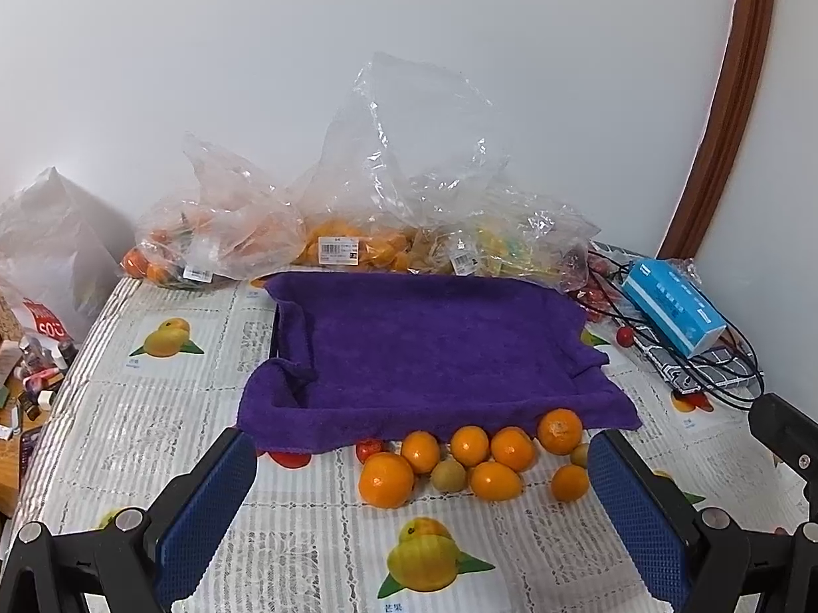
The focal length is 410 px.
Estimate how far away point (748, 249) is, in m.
0.550
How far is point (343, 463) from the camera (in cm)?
31.7
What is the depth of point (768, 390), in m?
0.491
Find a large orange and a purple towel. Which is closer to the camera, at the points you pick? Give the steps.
Large orange: at (387, 477), depth ~ 27.6 cm
Purple towel: at (380, 354), depth ~ 41.7 cm
Comparison: 27.6 < 41.7
Answer: large orange
